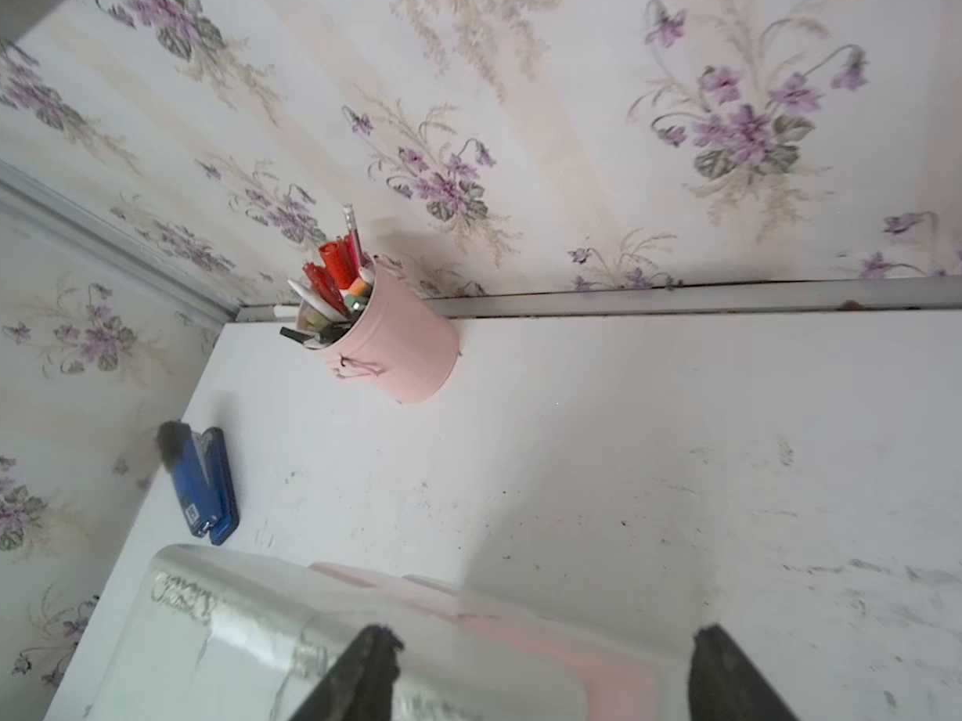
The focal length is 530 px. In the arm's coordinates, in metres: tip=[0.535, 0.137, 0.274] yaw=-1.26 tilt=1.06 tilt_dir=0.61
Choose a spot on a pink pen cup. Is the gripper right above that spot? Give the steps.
Pink pen cup: pixel (402, 353)
Where the gripper would land: (754, 676)
Offset right in the picture ≈ -0.240 m
Offset up in the picture ≈ 0.229 m
Picture right, in the arm's axes = (cos(yaw), sin(yaw)) = (cos(-1.26), sin(-1.26)) = (0.306, -0.952)
Picture up, in the arm's axes = (-sin(yaw), cos(yaw)) = (0.952, 0.306)
Move = offset right · picture right + offset up · picture up = -0.240 · (0.306, -0.952) + 0.229 · (0.952, 0.306) = (0.145, 0.299) m
New position = tip + move = (0.535, 0.137) + (0.145, 0.299) = (0.680, 0.436) m
Distance to move = √(0.145² + 0.299²) = 0.332 m
Lined up (within 0.02 m)? 0.332 ≥ 0.02, so no
